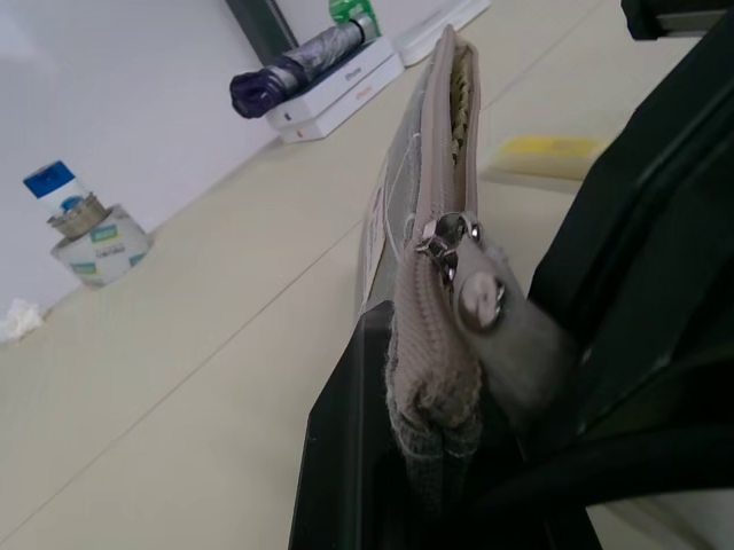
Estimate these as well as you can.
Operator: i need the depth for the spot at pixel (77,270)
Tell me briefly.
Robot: 50.2 centimeters from the camera.
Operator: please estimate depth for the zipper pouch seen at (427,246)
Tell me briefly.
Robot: Roughly 7.5 centimeters from the viewpoint.
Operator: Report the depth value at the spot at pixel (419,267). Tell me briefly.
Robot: Roughly 7.3 centimeters.
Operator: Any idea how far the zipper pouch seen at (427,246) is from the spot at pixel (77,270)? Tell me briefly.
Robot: About 54.1 centimeters apart.
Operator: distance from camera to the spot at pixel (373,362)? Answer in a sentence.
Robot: It's 6.9 centimeters away.
